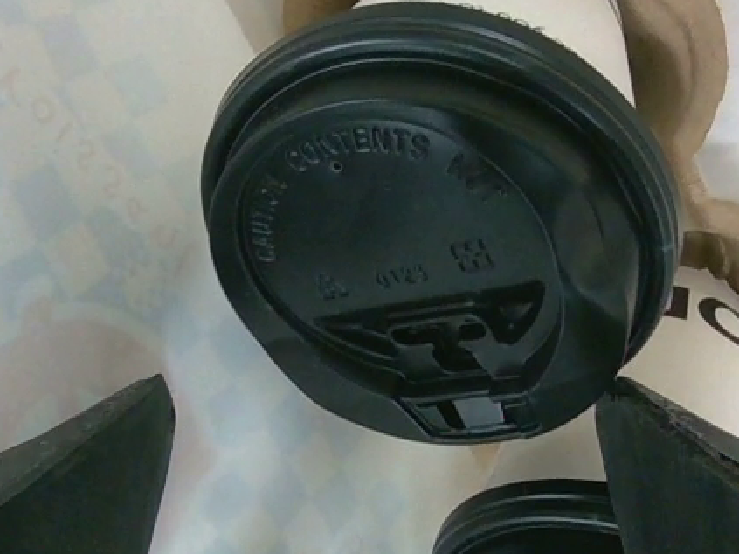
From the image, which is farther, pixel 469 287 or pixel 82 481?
pixel 469 287

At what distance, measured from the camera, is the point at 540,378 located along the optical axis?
139mm

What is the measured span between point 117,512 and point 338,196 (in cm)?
6.2

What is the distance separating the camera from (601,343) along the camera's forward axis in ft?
0.43

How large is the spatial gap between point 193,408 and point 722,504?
0.377 ft

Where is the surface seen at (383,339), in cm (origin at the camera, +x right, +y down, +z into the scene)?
(0.3, 1.2, 14.4)

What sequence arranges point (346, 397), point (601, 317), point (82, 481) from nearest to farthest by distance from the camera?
point (82, 481)
point (601, 317)
point (346, 397)

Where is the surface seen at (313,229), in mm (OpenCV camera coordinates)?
(-10, -8, 132)

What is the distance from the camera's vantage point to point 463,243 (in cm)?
12.6

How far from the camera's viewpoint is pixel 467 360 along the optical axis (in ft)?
0.46

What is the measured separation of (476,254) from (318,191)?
0.093 ft

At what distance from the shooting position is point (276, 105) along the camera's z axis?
12.5cm

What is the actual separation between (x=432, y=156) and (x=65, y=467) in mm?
69

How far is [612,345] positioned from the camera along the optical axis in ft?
0.43

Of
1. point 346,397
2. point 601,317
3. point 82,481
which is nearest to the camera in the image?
point 82,481

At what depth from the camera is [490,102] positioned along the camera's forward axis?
0.377 ft

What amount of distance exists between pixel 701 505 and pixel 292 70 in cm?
9.0

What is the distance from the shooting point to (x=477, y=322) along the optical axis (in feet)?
0.44

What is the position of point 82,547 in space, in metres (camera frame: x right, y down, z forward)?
(-0.040, 0.038, 0.106)

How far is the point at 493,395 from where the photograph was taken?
14.5 cm

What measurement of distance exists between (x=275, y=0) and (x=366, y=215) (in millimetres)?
142

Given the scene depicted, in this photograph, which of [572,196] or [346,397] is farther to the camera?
[346,397]
